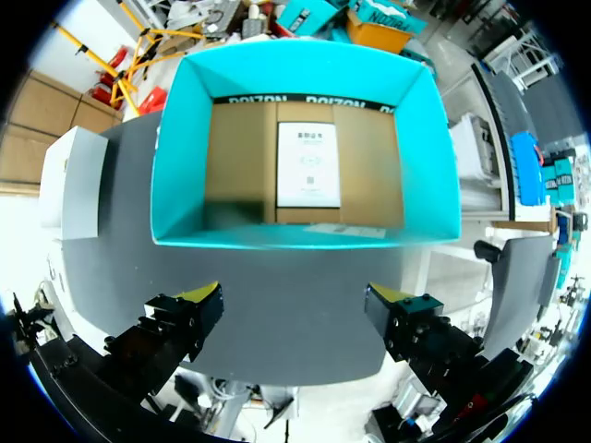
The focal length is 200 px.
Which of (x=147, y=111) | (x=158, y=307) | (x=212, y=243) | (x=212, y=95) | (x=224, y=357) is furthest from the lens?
(x=147, y=111)

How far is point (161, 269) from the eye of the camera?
0.347 metres

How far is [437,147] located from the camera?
0.233 meters

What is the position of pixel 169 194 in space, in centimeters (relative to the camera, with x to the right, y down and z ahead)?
(-17.2, -3.4, 22.6)

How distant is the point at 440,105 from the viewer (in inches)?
7.96

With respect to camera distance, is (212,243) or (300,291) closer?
(212,243)

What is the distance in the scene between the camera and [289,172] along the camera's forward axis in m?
0.346

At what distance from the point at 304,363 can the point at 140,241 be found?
0.465m

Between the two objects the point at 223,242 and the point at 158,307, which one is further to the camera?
the point at 223,242

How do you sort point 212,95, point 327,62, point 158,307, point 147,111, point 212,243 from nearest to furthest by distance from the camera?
point 158,307
point 212,243
point 327,62
point 212,95
point 147,111

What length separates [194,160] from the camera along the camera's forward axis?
0.292 metres

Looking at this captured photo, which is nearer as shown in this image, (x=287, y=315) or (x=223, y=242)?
(x=223, y=242)

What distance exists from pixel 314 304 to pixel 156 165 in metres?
0.348

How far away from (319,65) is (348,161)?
0.184 meters

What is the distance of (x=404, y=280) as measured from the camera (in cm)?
35.2

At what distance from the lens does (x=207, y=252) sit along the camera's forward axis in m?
0.347

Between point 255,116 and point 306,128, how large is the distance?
10.3cm

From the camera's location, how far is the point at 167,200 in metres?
0.222

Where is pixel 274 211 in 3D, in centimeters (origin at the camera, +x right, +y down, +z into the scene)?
(-3.8, -1.3, 34.6)

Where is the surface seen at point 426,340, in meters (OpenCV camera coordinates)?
(0.050, 0.047, 0.052)

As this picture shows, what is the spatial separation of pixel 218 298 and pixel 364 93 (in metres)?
0.386

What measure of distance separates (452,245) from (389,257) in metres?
0.196

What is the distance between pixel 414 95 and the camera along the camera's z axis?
0.257 m
